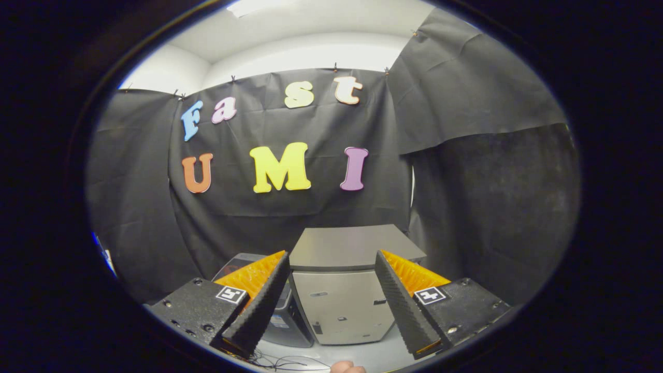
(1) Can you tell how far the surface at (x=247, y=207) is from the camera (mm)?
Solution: About 557 mm from the camera.
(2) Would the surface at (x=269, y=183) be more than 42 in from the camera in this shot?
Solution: no
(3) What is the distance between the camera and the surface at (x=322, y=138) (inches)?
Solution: Approximately 22.6 in.
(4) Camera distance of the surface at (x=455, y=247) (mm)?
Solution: 438 mm, roughly.
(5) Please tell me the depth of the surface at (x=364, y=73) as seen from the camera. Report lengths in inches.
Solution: It's roughly 22.2 in from the lens.
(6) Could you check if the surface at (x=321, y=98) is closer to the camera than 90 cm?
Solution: yes
